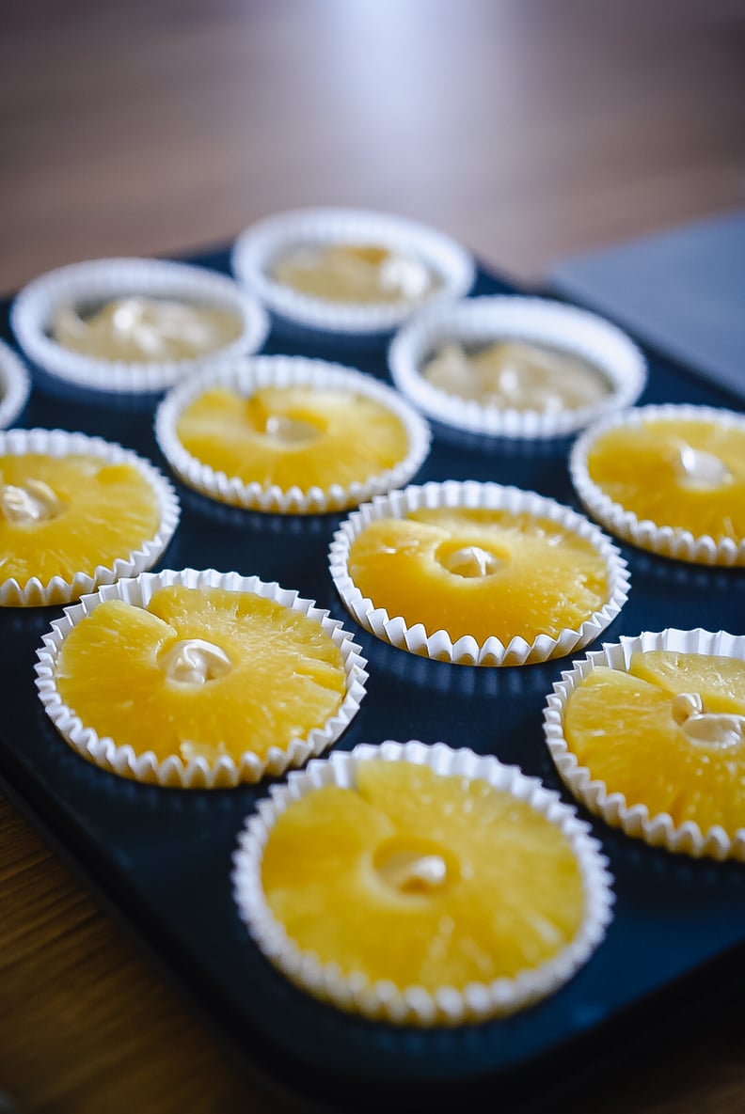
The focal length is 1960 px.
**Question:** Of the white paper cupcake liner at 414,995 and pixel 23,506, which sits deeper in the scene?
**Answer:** pixel 23,506

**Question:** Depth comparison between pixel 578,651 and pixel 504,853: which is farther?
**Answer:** pixel 578,651

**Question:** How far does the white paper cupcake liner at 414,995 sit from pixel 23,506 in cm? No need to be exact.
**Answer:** 18 centimetres

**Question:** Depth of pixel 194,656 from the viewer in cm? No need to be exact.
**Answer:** 42 centimetres

